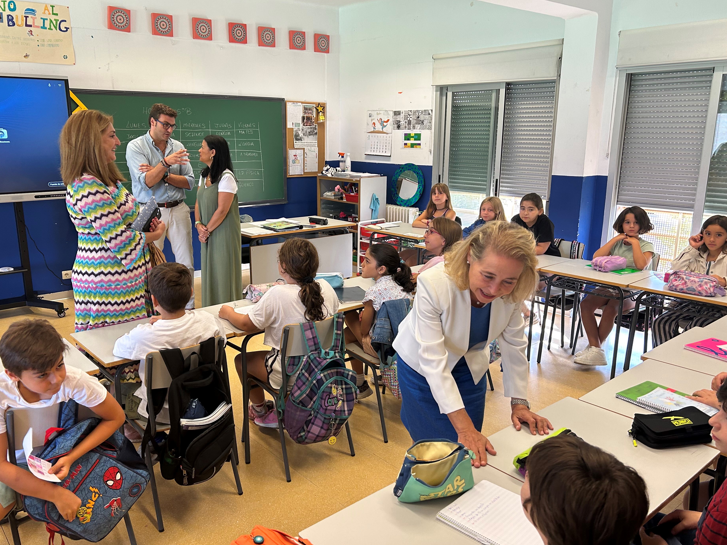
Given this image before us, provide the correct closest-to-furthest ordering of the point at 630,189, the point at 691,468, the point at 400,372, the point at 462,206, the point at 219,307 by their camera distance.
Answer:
the point at 691,468 < the point at 400,372 < the point at 219,307 < the point at 630,189 < the point at 462,206

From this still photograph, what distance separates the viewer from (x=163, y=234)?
3782 millimetres

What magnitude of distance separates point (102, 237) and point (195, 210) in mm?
2521

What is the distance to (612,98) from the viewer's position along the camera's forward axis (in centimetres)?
515

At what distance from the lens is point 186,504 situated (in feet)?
8.22

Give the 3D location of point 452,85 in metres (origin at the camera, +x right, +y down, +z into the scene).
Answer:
(1.03, -2.17, 6.30)

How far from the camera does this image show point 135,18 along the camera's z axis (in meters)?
5.61

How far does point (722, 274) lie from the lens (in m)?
3.70

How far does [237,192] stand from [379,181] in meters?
1.82

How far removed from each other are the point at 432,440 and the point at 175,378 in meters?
1.21

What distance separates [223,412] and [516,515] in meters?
1.36

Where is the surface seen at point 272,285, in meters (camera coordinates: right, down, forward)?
(-0.51, 0.07, 3.01)

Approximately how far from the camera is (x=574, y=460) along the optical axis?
0.94m

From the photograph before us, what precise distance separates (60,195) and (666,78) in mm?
5672

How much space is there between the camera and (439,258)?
3.62 meters

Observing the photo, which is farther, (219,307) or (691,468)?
(219,307)

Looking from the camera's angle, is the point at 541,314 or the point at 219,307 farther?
the point at 541,314

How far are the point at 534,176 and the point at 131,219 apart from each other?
4.40 meters

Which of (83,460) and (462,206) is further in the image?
(462,206)

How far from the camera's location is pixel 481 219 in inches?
190

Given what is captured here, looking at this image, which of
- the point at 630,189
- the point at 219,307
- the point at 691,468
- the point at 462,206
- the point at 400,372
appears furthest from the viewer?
the point at 462,206

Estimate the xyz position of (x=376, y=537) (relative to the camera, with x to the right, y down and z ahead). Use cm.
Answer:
(3, 63, 129)

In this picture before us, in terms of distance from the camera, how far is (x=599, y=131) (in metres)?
5.20
